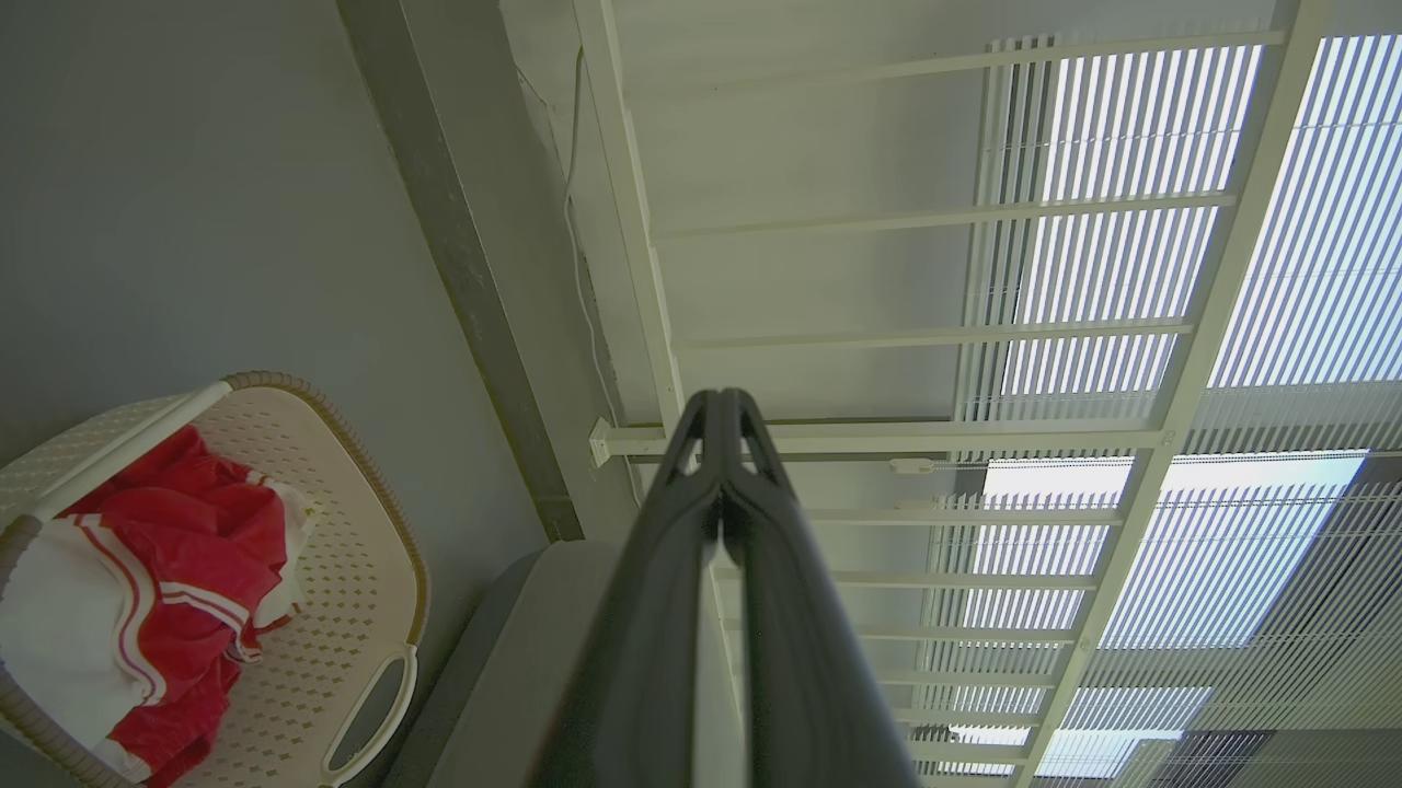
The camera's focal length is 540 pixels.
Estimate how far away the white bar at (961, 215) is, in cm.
74.4
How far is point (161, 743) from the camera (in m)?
0.320
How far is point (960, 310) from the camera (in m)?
1.007
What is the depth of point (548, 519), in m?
0.961
